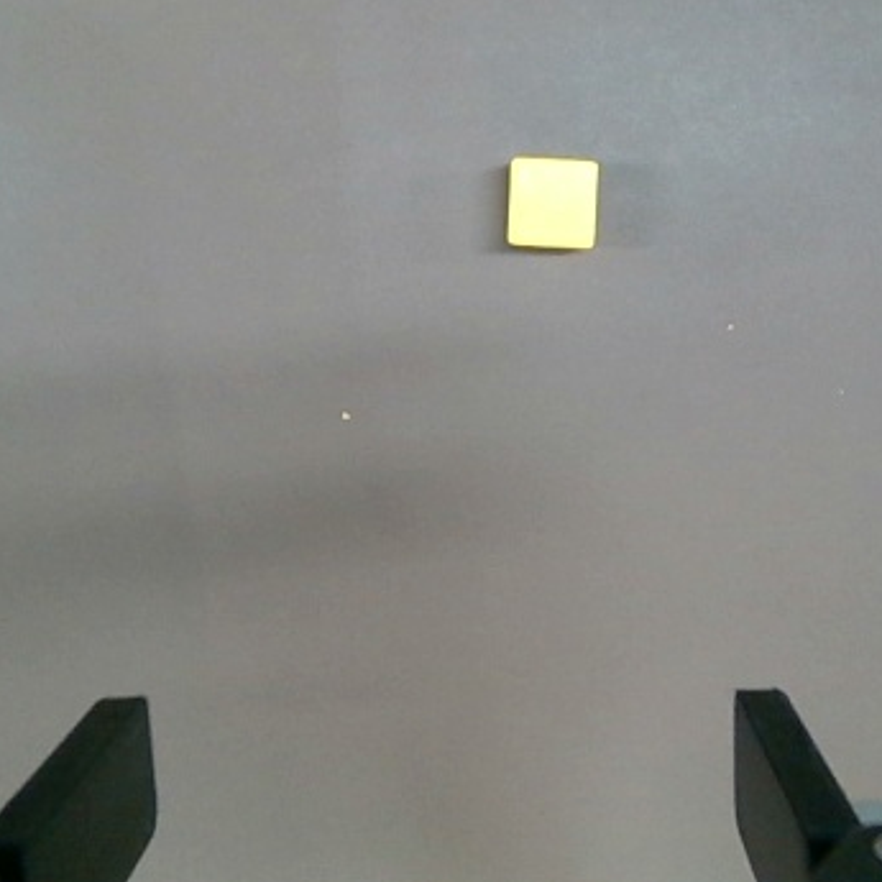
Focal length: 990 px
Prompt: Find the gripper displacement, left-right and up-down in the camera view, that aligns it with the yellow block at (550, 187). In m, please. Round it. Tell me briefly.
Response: 0.04 m right and 0.11 m up should do it.

